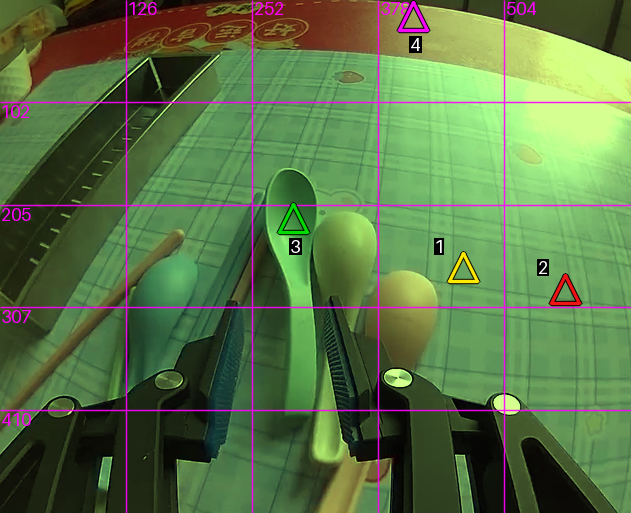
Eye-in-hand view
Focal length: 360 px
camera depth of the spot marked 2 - 0.188 m
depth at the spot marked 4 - 0.410 m
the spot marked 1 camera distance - 0.203 m
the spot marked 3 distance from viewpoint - 0.210 m
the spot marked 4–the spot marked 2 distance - 0.419 m
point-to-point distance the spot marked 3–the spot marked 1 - 0.106 m
